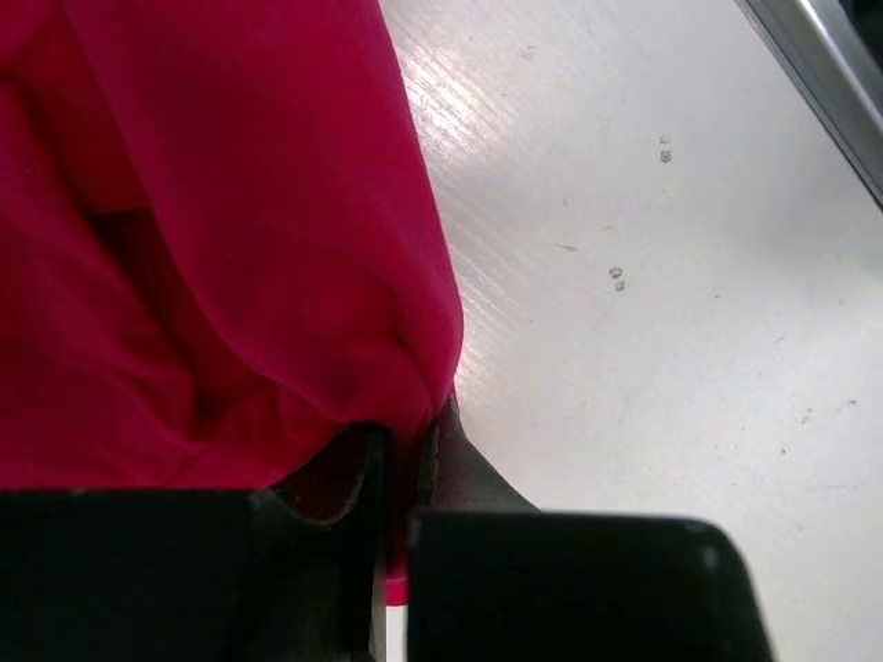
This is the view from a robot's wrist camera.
Depth-wise, along the approach, the cloth at (209, 207) lies in front of the fingers by 0.7 centimetres.
The left/right gap between the gripper fingers and the cloth at (209, 207) measures 4.1 centimetres to the left.
